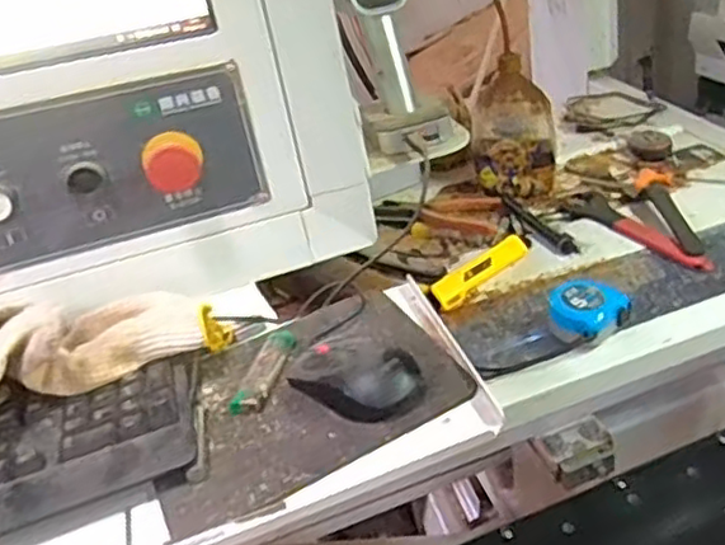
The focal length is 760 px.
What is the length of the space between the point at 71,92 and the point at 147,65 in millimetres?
58

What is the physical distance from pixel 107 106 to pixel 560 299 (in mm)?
439

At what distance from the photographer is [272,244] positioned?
27.29 inches

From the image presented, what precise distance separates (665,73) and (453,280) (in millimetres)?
1237

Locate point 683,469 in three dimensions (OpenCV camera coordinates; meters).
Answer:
(0.323, 0.196, 0.750)

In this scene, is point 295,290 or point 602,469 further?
point 602,469

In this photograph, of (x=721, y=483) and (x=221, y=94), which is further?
(x=721, y=483)

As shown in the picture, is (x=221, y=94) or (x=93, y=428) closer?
(x=93, y=428)

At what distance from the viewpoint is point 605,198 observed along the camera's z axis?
3.247ft

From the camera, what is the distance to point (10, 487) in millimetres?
540

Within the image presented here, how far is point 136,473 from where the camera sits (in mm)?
533

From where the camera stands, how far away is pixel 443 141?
74.4 centimetres

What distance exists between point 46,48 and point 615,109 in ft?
3.073

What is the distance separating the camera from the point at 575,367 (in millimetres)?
718

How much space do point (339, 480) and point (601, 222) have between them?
54.3cm

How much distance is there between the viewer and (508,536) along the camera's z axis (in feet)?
2.425

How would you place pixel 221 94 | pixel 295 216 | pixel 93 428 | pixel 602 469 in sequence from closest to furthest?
pixel 93 428 → pixel 221 94 → pixel 295 216 → pixel 602 469

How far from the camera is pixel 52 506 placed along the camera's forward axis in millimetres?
525

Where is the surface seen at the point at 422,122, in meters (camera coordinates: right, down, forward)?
(0.060, -0.149, 0.738)

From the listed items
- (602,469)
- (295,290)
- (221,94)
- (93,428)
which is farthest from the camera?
(602,469)

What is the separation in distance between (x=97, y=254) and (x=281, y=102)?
0.629ft

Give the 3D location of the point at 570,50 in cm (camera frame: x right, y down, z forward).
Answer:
(42.8, -45.7, 147.4)

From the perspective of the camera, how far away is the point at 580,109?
48.83 inches
